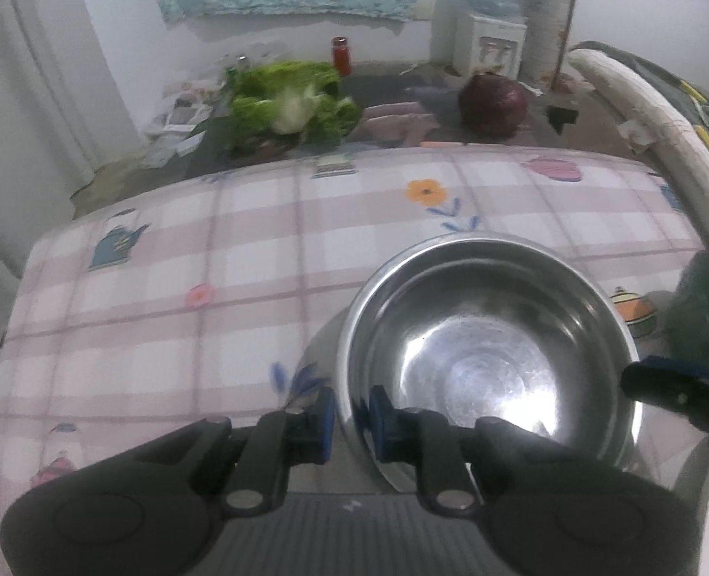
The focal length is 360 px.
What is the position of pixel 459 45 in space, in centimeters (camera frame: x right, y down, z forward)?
(51.7, -120.2, 140.6)

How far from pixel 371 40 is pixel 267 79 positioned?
149.7 cm

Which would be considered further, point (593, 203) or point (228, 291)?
point (593, 203)

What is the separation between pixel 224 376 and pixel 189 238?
0.437 feet

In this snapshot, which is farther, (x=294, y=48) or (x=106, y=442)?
(x=294, y=48)

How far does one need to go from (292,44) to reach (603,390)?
6.222ft

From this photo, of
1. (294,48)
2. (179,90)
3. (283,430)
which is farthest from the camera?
(294,48)

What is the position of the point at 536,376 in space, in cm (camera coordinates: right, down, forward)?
(10.2, 4.8, 17.6)

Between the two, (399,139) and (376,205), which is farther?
(399,139)

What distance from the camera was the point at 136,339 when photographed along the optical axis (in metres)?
0.226

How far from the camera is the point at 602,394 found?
154 millimetres

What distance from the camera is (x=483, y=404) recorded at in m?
0.169

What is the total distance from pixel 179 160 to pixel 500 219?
4.207ft

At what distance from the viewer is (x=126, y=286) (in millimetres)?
254

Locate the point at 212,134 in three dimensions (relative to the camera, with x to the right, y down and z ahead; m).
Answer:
(-0.210, -0.232, 0.468)

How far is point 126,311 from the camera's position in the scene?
0.788 ft

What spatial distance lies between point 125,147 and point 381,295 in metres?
1.609

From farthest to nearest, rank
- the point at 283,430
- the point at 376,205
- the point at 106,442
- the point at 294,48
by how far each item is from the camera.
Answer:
the point at 294,48, the point at 376,205, the point at 106,442, the point at 283,430

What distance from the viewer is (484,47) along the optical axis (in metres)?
1.303

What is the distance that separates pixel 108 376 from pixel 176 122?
149.9 cm

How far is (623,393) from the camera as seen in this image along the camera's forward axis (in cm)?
14.0

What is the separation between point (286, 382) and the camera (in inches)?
8.12

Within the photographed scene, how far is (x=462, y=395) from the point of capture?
6.80 inches
